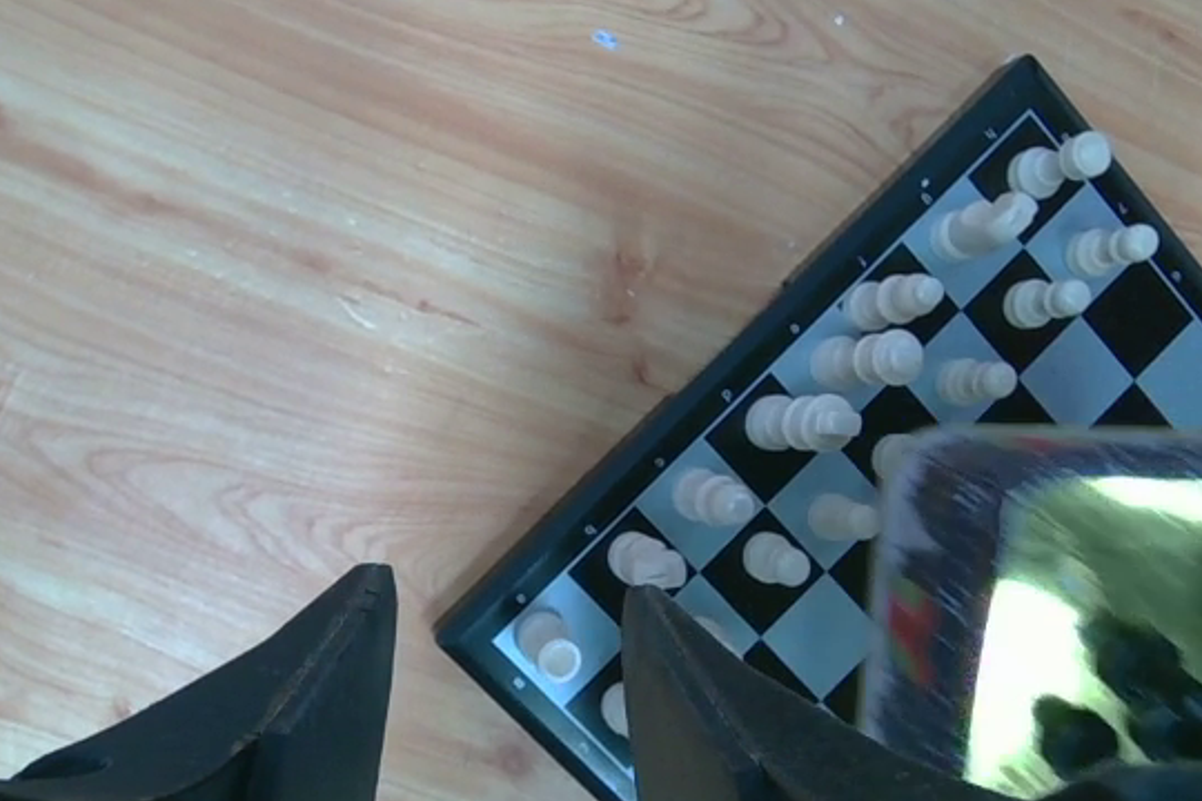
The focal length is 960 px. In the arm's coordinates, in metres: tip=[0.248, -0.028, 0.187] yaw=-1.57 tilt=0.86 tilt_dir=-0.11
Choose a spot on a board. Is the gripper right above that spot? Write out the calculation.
Board: at (1156, 359)
Where the gripper would land: (443, 524)
Error right in the picture ≈ 0.247 m
Error up in the picture ≈ 0.062 m
Picture right, in the arm's axes = (cos(yaw), sin(yaw)) = (cos(-1.57), sin(-1.57)) = (0.001, -1.000)
Picture up, in the arm's axes = (-sin(yaw), cos(yaw)) = (1.000, 0.001)
Move = error right * picture right + error up * picture up = 0.247 * (0.001, -1.000) + 0.062 * (1.000, 0.001) = (0.062, -0.247) m
Goal = tip + move = (0.248, -0.028) + (0.062, -0.247) = (0.310, -0.275) m
Distance to move = sqrt(0.062^2 + (-0.247)^2) = 0.255 m
Lined up (within 0.02 m)? 0.255 >= 0.02, so no
